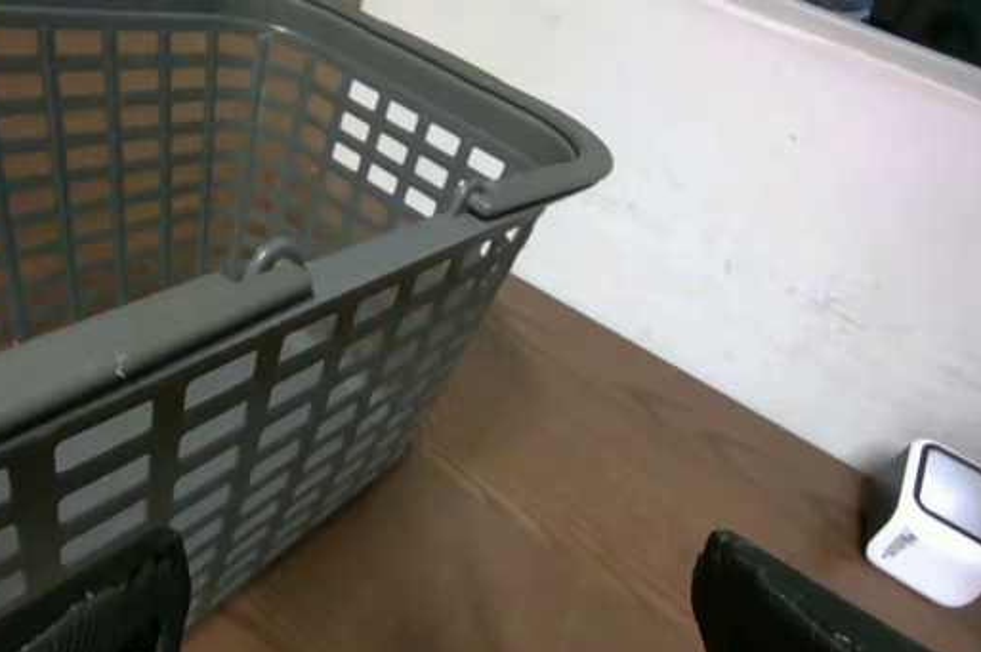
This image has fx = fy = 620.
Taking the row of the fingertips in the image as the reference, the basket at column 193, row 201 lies above it.
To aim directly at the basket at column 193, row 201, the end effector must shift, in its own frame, down.
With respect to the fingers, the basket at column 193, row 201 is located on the left.
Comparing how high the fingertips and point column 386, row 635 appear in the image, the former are higher.
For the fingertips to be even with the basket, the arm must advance 403 mm.
